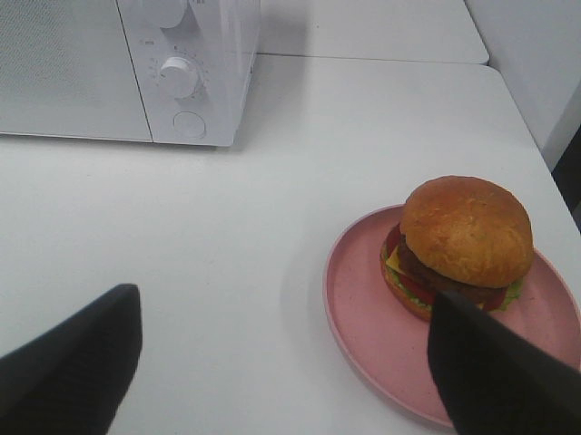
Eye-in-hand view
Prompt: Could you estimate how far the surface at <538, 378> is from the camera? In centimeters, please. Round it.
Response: It's 8 centimetres away.

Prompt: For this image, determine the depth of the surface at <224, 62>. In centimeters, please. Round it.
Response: It's about 45 centimetres away.

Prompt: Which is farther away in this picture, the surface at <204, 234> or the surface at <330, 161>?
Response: The surface at <330, 161> is the farther one.

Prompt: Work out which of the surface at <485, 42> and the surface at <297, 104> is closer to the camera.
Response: The surface at <297, 104> is nearer the lens.

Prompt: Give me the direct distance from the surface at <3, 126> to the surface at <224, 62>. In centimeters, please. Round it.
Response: ~27 centimetres

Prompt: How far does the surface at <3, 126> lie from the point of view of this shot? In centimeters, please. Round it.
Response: 52 centimetres from the camera.

